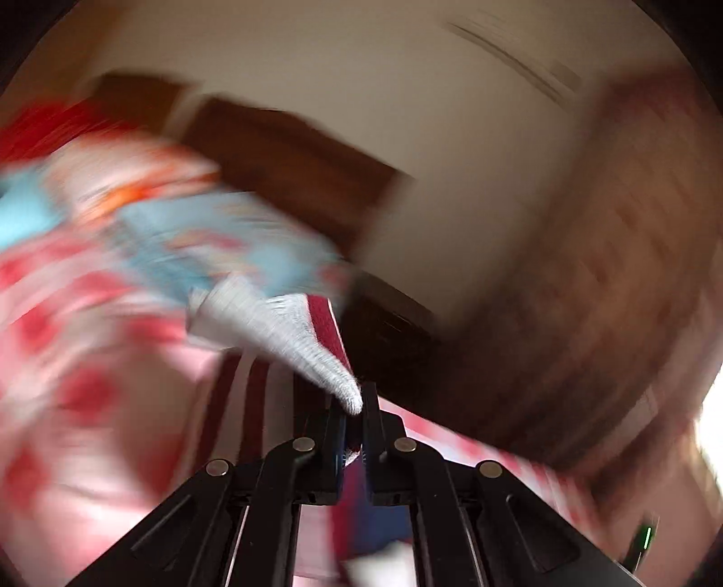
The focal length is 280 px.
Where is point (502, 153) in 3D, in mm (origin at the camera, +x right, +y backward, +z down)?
(868, -1277, -958)

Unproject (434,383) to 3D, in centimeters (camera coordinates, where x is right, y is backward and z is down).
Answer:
(42.9, -143.9, 37.1)

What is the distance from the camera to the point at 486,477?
2.43 inches

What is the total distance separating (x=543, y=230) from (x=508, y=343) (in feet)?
2.127

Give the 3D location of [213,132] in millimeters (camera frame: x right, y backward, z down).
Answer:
(-889, -1297, -1147)

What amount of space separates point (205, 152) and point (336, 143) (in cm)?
83.5

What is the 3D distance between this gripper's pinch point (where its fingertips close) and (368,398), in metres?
0.019

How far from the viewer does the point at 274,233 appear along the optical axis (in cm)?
87.2

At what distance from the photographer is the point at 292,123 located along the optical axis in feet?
4.250

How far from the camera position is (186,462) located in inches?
6.30

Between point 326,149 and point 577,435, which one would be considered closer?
point 577,435

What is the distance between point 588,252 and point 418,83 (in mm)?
1303

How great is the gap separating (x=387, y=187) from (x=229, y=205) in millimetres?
858

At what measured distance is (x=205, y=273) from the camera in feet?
1.811

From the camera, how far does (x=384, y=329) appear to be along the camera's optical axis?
1.402 m

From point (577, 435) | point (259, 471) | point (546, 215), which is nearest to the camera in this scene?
point (259, 471)

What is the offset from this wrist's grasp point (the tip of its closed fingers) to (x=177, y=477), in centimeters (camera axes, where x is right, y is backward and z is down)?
(-13.1, -1.7, 8.5)

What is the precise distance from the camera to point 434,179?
1.410 meters

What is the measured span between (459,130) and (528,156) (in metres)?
0.461

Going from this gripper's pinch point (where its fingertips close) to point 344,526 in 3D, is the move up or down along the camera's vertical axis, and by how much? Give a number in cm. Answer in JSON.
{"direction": "down", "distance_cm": 14.9}

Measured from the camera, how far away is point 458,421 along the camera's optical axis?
42.40 inches

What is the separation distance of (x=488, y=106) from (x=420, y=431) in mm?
1774

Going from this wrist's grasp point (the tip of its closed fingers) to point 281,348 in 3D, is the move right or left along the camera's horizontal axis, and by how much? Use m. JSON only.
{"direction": "left", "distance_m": 0.032}

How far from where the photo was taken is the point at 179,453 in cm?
16.3

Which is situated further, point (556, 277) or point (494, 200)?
point (494, 200)

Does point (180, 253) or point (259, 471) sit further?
point (180, 253)

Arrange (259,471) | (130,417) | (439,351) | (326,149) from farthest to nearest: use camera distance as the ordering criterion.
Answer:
(439,351) → (326,149) → (130,417) → (259,471)
